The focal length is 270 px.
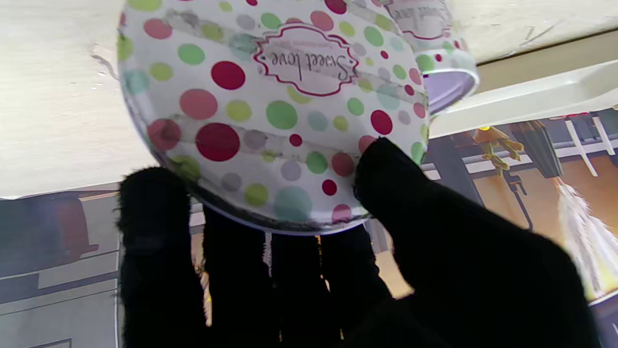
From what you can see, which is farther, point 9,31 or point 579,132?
point 579,132

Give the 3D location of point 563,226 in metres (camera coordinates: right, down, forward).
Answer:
(0.661, 0.136, 0.701)

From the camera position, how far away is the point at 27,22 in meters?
0.142

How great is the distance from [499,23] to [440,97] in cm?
10.2

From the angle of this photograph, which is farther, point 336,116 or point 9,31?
point 9,31

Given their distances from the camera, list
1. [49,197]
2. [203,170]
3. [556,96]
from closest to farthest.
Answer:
[203,170]
[556,96]
[49,197]

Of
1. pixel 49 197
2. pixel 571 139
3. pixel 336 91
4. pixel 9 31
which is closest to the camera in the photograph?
pixel 336 91

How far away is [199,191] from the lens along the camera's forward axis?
0.076 metres

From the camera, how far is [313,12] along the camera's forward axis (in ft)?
0.332

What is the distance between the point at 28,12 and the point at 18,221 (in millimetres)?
570

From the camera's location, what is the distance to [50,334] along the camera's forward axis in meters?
0.449

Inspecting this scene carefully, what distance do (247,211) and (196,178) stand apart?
0.017 m

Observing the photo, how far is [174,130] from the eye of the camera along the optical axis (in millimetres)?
75

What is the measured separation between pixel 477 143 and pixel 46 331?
1026 millimetres

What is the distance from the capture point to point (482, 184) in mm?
689

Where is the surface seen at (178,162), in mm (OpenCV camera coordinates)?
(-37, -3, 74)

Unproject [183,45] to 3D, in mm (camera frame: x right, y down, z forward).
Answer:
(-38, -39, 80)

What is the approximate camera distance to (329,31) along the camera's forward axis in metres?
0.102

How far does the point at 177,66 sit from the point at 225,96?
16 mm

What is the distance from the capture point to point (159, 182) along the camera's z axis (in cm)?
6.7

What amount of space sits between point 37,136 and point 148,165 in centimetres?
18.6

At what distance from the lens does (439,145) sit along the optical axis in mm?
705

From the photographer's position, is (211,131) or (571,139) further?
(571,139)
